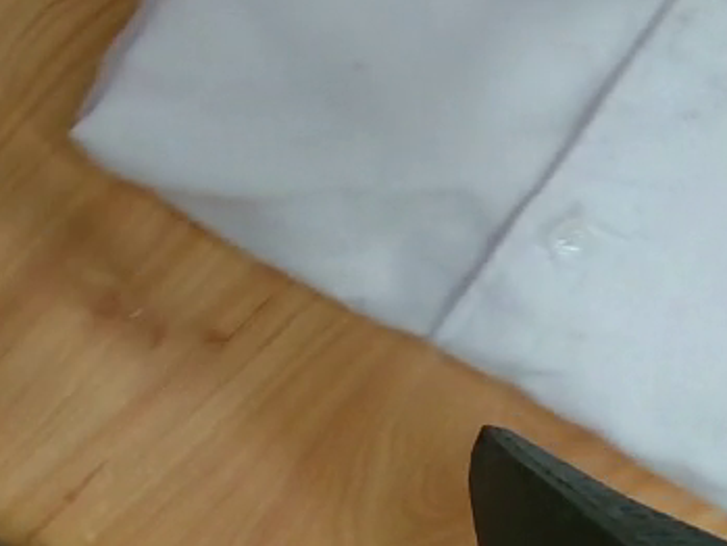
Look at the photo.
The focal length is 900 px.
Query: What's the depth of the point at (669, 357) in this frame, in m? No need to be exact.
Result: 0.31 meters.
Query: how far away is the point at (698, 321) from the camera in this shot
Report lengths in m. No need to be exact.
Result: 0.31 meters.
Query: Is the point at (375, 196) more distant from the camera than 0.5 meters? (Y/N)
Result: N.
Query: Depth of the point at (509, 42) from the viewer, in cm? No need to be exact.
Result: 28 centimeters.
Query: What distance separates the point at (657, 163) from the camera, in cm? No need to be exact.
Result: 30 centimeters.
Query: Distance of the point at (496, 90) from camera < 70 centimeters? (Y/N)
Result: Y.
